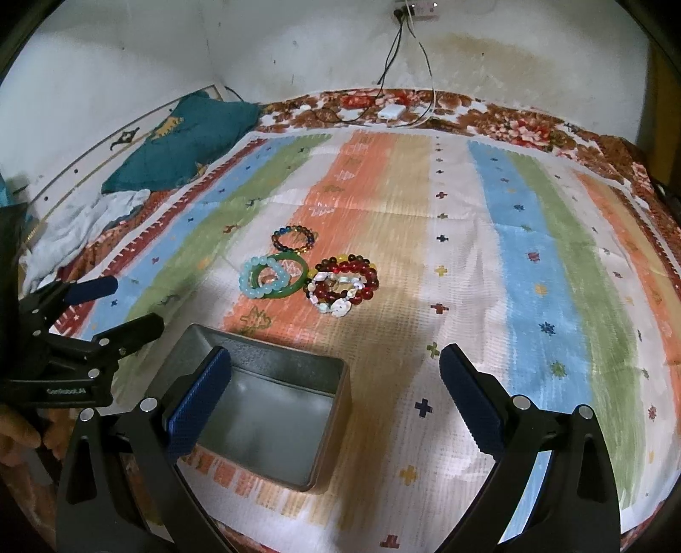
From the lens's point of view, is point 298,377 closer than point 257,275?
Yes

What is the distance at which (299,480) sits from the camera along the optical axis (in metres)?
0.157

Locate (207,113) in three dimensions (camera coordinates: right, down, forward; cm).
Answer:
(-51.3, -64.2, 77.1)

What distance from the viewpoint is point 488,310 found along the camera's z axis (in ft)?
0.808

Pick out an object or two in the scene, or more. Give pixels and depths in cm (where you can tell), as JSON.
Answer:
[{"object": "multicoloured bead bracelet", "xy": [295, 239]}, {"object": "teal pillow", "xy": [187, 141], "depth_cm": 63.9}, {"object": "empty metal tin", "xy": [273, 417], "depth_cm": 19.8}, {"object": "white charger", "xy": [392, 112], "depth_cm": 76.4}, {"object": "striped cloth", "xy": [511, 238], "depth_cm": 31.7}, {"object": "green bangle", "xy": [286, 294]}]

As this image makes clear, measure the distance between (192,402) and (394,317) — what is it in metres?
0.218

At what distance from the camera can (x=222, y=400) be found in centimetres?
20.8

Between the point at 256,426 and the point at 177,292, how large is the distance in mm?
226

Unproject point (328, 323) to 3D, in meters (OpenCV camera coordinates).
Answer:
(-0.011, 0.046, 0.267)

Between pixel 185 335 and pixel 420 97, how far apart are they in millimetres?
1036

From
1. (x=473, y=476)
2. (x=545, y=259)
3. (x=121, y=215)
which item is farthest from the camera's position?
(x=121, y=215)

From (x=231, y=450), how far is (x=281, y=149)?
27.59 inches

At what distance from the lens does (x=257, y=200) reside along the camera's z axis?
18.20 inches

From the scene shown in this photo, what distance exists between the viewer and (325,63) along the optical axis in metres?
0.817

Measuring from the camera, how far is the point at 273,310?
28.6 centimetres

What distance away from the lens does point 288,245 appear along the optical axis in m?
0.363

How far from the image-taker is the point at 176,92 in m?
0.758

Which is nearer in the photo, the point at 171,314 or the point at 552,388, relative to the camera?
the point at 552,388
